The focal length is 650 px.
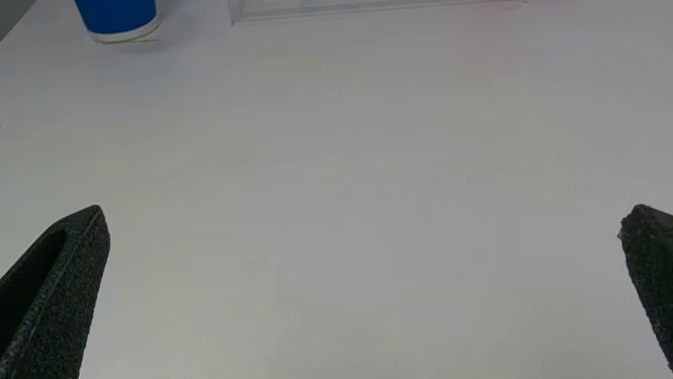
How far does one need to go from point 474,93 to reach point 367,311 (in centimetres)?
20.4

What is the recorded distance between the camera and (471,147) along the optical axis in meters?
0.383

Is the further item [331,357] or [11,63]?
[11,63]

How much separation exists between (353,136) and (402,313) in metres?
0.147

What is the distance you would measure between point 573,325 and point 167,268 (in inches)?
7.38

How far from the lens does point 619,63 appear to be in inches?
17.86

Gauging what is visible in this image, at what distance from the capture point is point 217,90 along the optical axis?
0.463 m

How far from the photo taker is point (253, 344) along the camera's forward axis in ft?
0.893

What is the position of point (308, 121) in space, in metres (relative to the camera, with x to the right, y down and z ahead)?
(-0.018, -0.042, 0.419)

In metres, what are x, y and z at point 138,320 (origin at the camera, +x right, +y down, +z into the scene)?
(-0.089, 0.059, 0.287)

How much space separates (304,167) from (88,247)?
26.9 cm

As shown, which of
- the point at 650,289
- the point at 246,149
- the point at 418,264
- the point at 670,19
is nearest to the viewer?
the point at 650,289

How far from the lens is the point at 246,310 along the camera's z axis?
0.289 m

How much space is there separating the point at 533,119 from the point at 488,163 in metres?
0.057

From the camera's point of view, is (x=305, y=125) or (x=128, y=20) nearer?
(x=305, y=125)

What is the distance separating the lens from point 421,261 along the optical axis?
307mm

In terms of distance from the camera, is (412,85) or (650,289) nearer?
(650,289)

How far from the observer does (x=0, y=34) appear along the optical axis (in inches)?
31.34

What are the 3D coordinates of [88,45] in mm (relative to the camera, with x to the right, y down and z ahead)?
(-208, -120, 549)

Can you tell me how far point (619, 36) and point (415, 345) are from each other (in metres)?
0.327

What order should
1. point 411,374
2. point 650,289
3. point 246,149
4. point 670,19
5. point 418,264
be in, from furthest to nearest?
point 670,19
point 246,149
point 418,264
point 411,374
point 650,289

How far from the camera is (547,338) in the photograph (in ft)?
0.869

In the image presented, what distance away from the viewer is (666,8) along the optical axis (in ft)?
1.704
